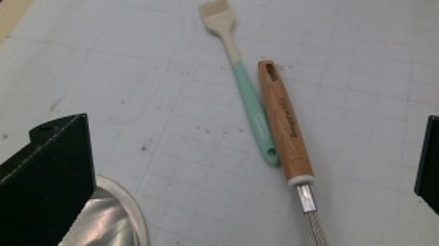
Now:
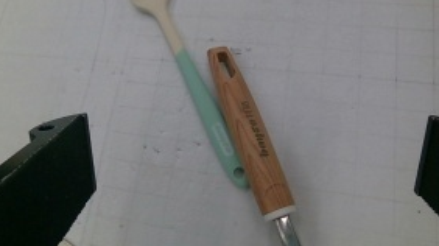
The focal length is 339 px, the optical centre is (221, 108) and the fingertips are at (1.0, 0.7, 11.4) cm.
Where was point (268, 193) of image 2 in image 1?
[294, 163]
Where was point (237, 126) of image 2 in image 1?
[275, 114]
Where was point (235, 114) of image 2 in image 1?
[275, 105]
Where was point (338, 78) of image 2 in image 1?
[360, 93]
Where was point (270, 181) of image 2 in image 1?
[296, 154]
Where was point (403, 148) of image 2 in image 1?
[410, 151]
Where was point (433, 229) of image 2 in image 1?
[431, 217]
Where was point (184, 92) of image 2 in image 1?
[235, 92]
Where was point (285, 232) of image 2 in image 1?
[304, 196]
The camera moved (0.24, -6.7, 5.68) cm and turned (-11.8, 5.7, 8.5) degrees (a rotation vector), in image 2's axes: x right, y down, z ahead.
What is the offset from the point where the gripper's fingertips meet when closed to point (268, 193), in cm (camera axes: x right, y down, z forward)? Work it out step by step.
Same point in image 1: (294, 163)
Lens distortion: small
Without the rotation = (294, 163) rotated by (11.8, -5.7, -8.5) degrees = (261, 84)
Parallax in y = 84 - 193 = -109 px
Pixels from centre = 84 - 108 = -24 px
Depth = (focal length · move down - pixels from centre · move ahead) / parallax = (339 · (-6.7) - (-24) · 5.68) / (-109) = (-2271.3 - (-136.32)) / (-109) = -2134.98 / (-109) = 19.6 cm
Right of the camera = (x - centre x) · depth / focal length = (268 - 221) · 19.6 / 339 = 2.7 cm
Down from the camera = (y - centre y) · depth / focal length = (193 - 108) · 19.6 / 339 = 4.9 cm
From the fingertips = (right, down, depth) - fingertips = (2.7, 4.9, 19.6) - (1.0, 0.7, 11.4) = (1.7, 4.2, 8.2) cm
If I closed now, would that point be between the fingertips? no
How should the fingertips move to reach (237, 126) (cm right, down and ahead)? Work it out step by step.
Same point in image 1: (275, 114)
Lens distortion: small
Without the rotation = (275, 114) rotated by (11.8, -5.7, -8.5) degrees = (237, 38)
Parallax in y = 38 - 126 = -88 px
Pixels from centre = 38 - 108 = -70 px
Depth = (focal length · move down - pixels from centre · move ahead) / parallax = (339 · (-6.7) - (-70) · 5.68) / (-88) = (-2271.3 - (-397.6)) / (-88) = -1873.7 / (-88) = 21.3 cm
Right of the camera = (x - centre x) · depth / focal length = (237 - 221) · 21.3 / 339 = 1.0 cm
Down from the camera = (y - centre y) · depth / focal length = (126 - 108) · 21.3 / 339 = 1.1 cm
From the fingertips = (right, down, depth) - fingertips = (1.0, 1.1, 21.3) - (1.0, 0.7, 11.4) = (0.0, 0.4, 9.9) cm
If I closed now, would that point be between the fingertips? no
